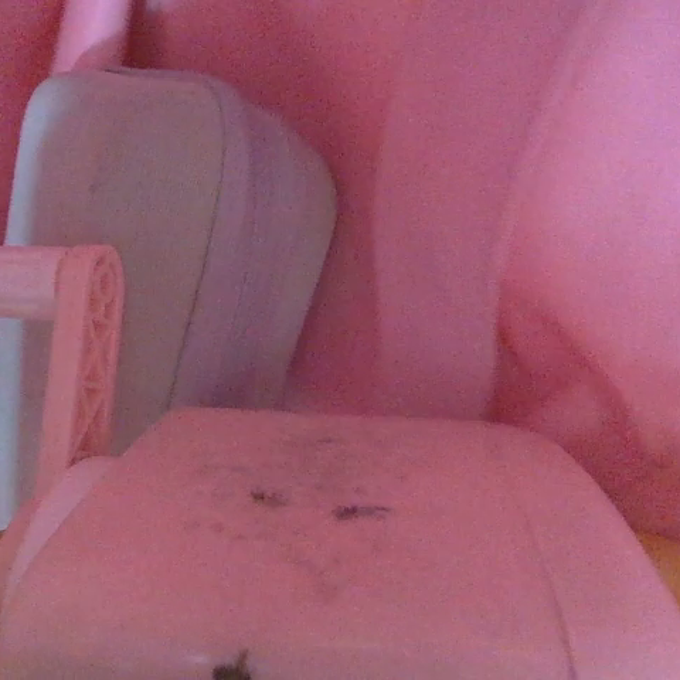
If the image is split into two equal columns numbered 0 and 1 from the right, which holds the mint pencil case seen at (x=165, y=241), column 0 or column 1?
column 1
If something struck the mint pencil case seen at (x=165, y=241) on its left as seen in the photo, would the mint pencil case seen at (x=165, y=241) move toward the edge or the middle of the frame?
the middle
